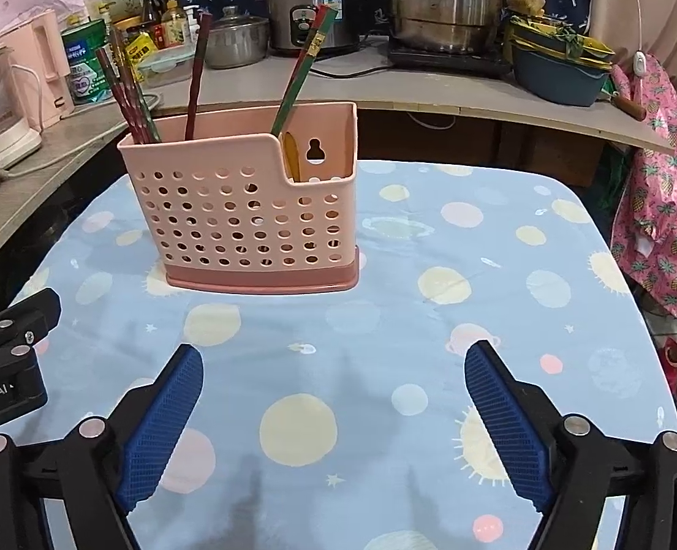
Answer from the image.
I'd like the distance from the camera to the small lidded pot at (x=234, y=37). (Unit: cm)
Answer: 75.4
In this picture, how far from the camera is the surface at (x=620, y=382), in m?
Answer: 0.239
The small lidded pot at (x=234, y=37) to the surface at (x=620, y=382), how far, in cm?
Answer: 96.1
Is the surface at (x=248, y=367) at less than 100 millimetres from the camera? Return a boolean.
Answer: false
